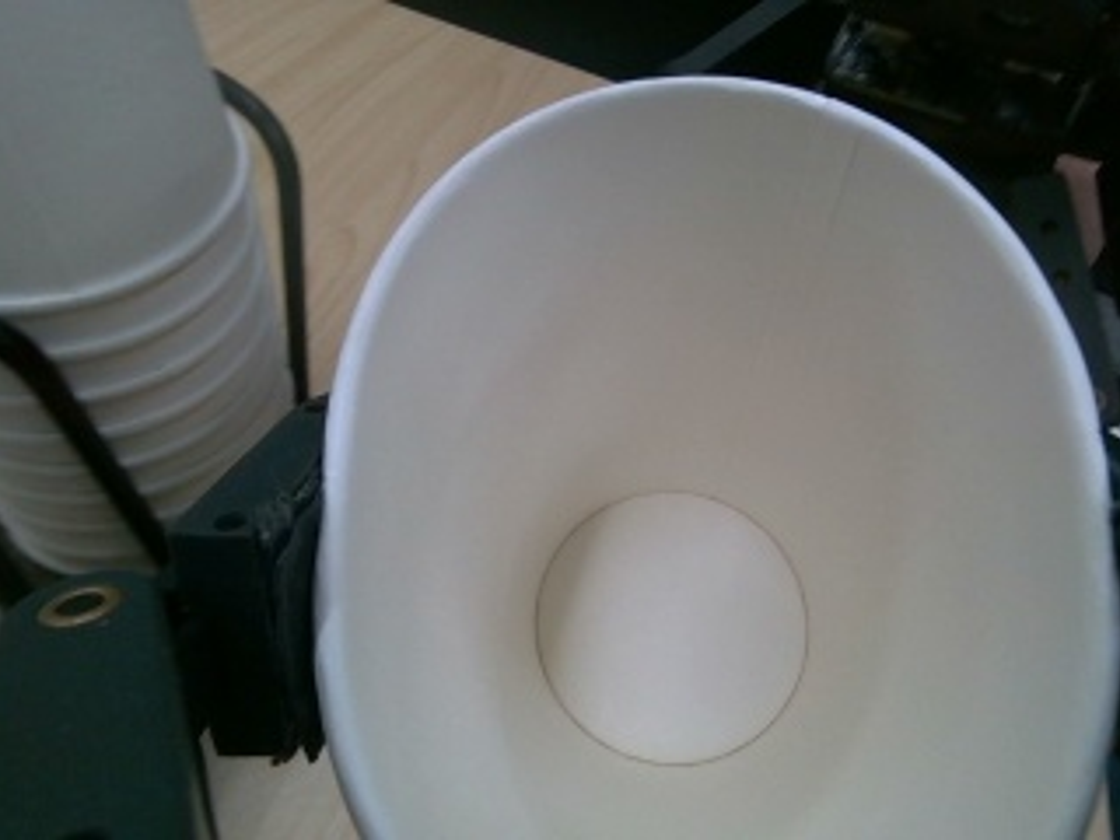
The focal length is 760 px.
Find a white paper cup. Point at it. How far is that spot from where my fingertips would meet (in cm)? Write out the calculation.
Where the fingertips would meet: at (663, 463), depth ≈ 11.2 cm
White paper cup: at (729, 526), depth ≈ 14.0 cm
Ahead = object depth - fingertip depth = 14.0 - 11.2 = 2.8 cm
Right of the fingertips ≈ 1.5 cm
Down from the fingertips ≈ 1.3 cm
Straight-line distance = √(ahead² + right² + down²) = √(2.8² + 1.5² + 1.3²) = 3.4 cm
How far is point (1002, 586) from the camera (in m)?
0.079
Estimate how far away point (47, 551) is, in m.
0.211
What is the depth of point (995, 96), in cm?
14.6
